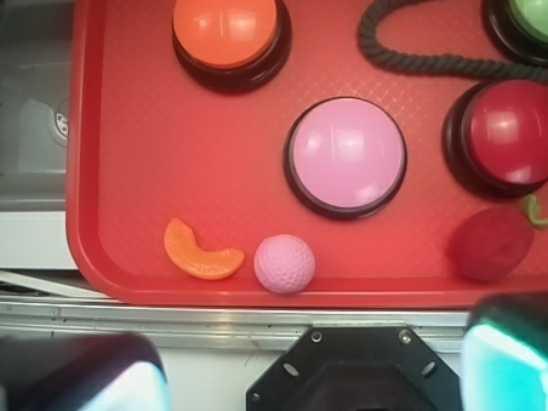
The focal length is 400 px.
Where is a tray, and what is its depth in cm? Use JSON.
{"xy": [137, 161], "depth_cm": 29.0}
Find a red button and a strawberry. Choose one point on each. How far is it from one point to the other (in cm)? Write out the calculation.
Red button: pixel (518, 133), depth ≈ 25.7 cm
Strawberry: pixel (490, 241), depth ≈ 25.3 cm
Offset in the image plane ≈ 7.3 cm
Depth offset = 25.7 - 25.3 = 0.4 cm
Distance = √(offset in the image plane² + depth offset²) = √(7.3² + 0.4²) = 7.3 cm
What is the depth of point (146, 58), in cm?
29.4
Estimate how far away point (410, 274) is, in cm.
29.0
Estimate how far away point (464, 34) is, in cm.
29.8
